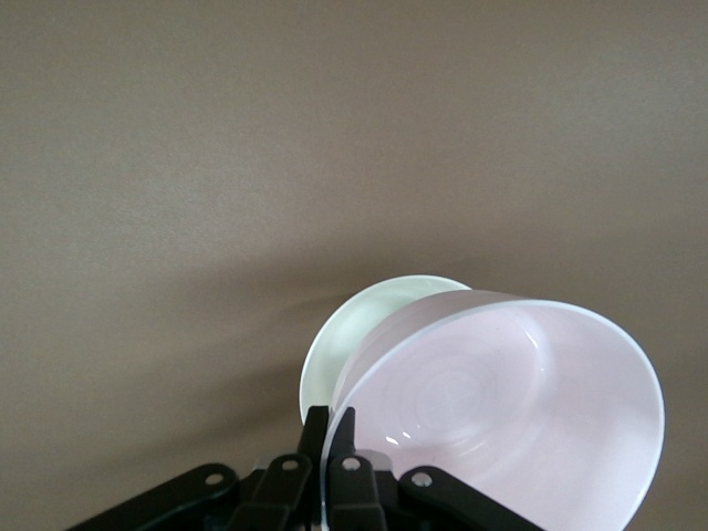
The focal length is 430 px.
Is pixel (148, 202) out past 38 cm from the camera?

no

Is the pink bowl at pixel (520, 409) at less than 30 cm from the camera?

yes

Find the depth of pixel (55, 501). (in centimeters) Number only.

23.3

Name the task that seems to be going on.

Picking up or placing a bowl

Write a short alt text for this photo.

A black gripper holds a tilted pale pink bowl by its rim, with a pale green round dish behind it, against a plain brown surface.

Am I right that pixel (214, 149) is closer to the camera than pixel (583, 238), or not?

yes

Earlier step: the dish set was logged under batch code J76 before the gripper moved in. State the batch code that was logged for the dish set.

The dish set was logged under batch code J76.

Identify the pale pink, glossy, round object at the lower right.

It is a pale pink bowl.

